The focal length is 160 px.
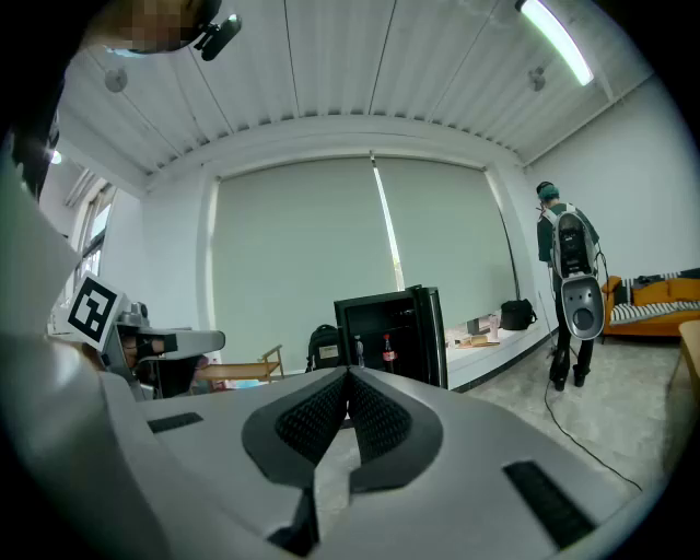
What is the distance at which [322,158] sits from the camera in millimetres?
1482

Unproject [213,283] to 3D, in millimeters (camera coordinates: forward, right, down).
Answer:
(1284, -1279, 13)

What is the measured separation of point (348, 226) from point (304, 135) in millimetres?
1068

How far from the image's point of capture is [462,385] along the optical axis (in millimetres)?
1184

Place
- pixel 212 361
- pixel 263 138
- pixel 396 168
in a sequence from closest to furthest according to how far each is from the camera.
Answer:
pixel 212 361
pixel 263 138
pixel 396 168

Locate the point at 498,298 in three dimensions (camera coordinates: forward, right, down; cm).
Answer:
(156.7, 174.8, 18.6)

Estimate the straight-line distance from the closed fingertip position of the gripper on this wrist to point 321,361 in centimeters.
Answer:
117.0

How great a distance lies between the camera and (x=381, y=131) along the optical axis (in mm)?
1362

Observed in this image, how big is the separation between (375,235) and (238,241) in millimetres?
1276

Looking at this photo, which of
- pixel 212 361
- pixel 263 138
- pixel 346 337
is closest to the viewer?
pixel 346 337

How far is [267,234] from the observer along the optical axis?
1.375 meters

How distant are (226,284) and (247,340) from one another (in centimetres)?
53.9

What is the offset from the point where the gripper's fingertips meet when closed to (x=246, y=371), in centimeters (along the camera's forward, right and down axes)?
(82.4, -69.8, 55.0)

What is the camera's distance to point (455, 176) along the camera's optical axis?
1661mm

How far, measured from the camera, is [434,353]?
62.1 centimetres

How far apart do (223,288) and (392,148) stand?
225.8cm

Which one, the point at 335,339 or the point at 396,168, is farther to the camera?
the point at 396,168

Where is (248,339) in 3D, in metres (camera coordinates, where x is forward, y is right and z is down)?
(1.273, -0.894, 0.503)

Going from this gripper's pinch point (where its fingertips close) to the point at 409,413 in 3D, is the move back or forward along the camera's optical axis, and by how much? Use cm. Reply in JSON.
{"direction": "back", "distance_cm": 5.1}

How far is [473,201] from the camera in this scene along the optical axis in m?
1.650

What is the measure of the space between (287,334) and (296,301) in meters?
0.293

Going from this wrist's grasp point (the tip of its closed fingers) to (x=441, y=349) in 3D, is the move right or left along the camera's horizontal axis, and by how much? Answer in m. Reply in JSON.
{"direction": "right", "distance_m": 0.566}

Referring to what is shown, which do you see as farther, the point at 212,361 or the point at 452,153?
the point at 452,153

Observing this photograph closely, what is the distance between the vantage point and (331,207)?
145.3 centimetres

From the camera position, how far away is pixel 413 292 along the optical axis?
689 mm

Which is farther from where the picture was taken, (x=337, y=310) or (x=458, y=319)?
(x=458, y=319)

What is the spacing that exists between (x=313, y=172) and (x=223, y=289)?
1.432m
